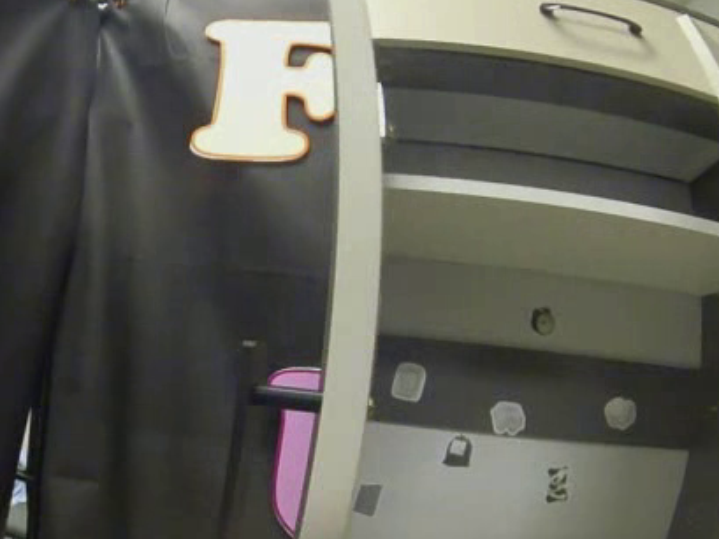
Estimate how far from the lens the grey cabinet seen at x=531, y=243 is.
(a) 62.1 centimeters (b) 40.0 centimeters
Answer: (a)
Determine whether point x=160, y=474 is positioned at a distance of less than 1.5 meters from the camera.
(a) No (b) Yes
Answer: (b)
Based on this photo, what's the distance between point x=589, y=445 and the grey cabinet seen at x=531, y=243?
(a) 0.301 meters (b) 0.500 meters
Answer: (a)
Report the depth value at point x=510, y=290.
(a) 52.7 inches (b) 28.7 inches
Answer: (b)
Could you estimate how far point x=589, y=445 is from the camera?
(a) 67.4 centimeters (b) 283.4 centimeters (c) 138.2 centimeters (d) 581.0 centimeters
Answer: (a)
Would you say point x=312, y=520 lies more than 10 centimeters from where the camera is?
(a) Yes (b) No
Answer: (a)
